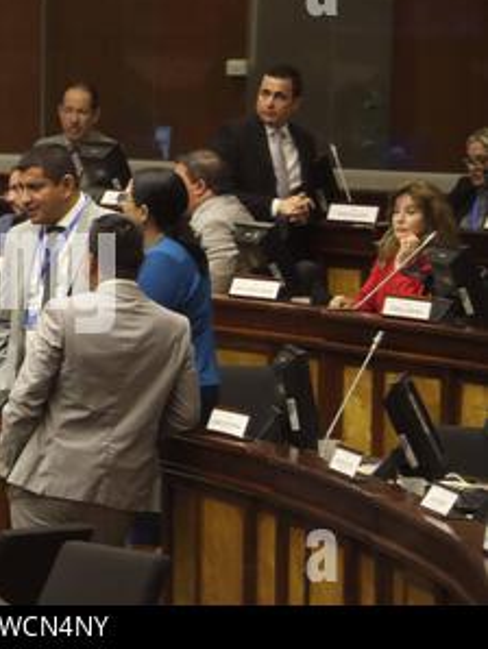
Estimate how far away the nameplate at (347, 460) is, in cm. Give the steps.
Edges: (331, 456), (360, 467)
Real size across the view ≈ 7.6 cm
Size in pixels = √((360 − 331)² + (467 − 456)²) = 31 px
Focal length ≈ 4820 px
Distance from the camera = focal length × real size / size in pixels = 4820 × 7.6 / 31 = 1181.7 cm
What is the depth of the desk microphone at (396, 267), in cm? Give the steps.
Edges: (435, 231), (357, 310)
Real size across the view ≈ 37.6 cm
Size in pixels = √((435 − 357)² + (310 − 231)²) = 111 px
Distance from the camera = focal length × real size / size in pixels = 4820 × 37.6 / 111 = 1632.7 cm
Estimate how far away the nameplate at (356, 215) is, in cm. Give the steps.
Edges: (327, 211), (378, 216)
Real size across the view ≈ 20.0 cm
Size in pixels = √((378 − 327)² + (216 − 211)²) = 51 px
Distance from the camera = focal length × real size / size in pixels = 4820 × 20.0 / 51 = 1890.2 cm
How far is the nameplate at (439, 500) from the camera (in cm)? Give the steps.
Edges: (425, 492), (453, 507)
Real size across the view ≈ 7.2 cm
Size in pixels = √((453 − 425)² + (507 − 492)²) = 32 px
Distance from the camera = focal length × real size / size in pixels = 4820 × 7.2 / 32 = 1084.5 cm
